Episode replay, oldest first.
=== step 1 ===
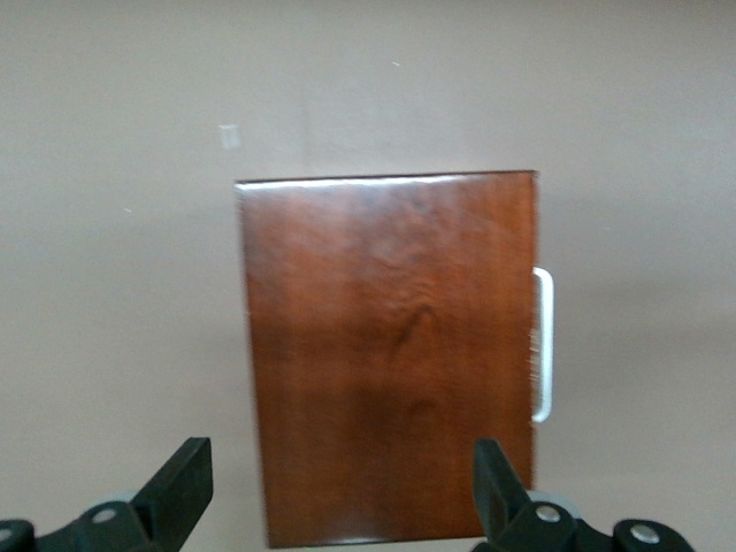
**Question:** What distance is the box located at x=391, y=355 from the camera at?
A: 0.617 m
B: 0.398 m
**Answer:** B: 0.398 m

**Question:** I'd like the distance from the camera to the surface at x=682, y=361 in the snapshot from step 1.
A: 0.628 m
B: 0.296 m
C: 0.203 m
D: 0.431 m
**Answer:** A: 0.628 m

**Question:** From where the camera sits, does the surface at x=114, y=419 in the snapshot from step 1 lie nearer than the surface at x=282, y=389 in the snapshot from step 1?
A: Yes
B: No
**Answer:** B: No

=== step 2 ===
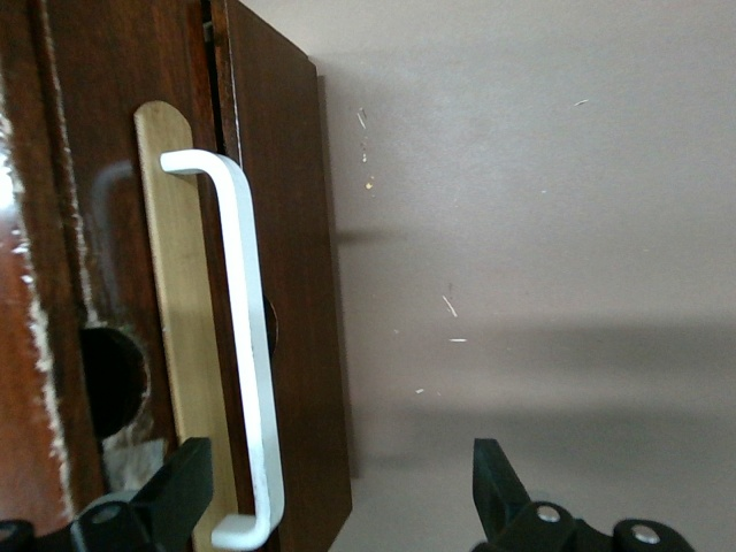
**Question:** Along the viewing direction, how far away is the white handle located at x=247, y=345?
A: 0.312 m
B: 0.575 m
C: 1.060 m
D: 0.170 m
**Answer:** D: 0.170 m

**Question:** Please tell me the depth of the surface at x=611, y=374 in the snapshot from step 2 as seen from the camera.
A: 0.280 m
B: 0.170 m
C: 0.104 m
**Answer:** A: 0.280 m

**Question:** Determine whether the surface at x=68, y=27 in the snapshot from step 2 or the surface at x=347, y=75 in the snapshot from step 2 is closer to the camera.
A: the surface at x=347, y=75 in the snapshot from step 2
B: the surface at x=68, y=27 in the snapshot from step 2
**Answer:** B: the surface at x=68, y=27 in the snapshot from step 2

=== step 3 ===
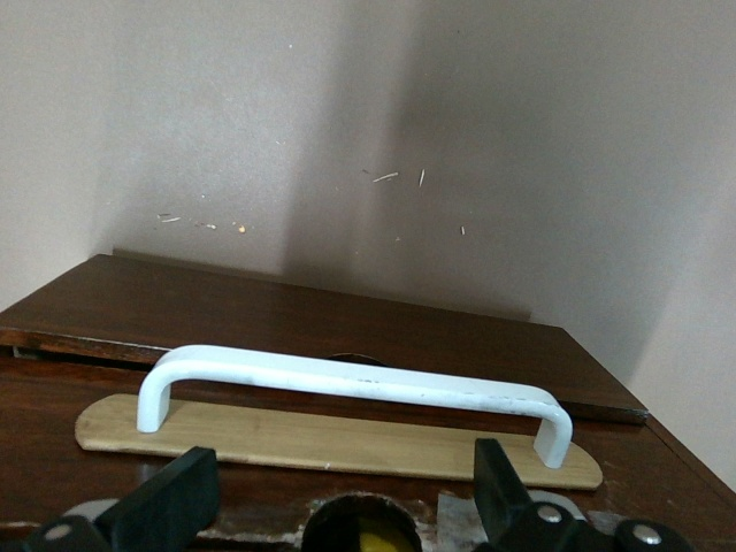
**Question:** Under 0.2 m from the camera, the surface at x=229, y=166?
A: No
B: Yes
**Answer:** A: No

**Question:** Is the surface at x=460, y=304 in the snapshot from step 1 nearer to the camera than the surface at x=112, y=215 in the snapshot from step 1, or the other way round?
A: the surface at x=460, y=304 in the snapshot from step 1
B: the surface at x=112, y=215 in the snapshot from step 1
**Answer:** A: the surface at x=460, y=304 in the snapshot from step 1

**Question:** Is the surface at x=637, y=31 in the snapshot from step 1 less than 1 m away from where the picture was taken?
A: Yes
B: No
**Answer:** A: Yes

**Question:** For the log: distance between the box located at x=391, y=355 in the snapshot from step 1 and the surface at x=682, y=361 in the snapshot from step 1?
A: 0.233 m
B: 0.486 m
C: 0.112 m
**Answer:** B: 0.486 m

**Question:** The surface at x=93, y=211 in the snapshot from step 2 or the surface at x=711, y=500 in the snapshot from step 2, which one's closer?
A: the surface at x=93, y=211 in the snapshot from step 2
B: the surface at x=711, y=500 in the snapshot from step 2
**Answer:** A: the surface at x=93, y=211 in the snapshot from step 2

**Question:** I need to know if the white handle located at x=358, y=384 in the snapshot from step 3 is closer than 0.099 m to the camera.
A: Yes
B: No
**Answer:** B: No

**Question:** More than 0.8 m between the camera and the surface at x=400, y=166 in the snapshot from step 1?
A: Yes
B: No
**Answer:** B: No

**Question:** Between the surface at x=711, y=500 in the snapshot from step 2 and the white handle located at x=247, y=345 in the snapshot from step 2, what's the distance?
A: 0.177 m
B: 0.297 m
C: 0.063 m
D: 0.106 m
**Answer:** B: 0.297 m

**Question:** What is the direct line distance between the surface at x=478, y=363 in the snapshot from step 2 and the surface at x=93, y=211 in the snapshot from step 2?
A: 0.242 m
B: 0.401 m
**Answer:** A: 0.242 m

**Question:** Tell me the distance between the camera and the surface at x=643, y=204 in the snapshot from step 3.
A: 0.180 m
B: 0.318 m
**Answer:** B: 0.318 m

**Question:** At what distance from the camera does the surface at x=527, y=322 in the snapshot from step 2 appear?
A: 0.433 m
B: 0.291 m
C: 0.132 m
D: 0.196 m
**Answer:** B: 0.291 m

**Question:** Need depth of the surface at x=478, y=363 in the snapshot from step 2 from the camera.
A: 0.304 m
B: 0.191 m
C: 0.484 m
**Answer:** A: 0.304 m

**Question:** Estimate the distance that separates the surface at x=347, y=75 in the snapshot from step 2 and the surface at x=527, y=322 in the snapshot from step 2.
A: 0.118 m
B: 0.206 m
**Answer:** B: 0.206 m

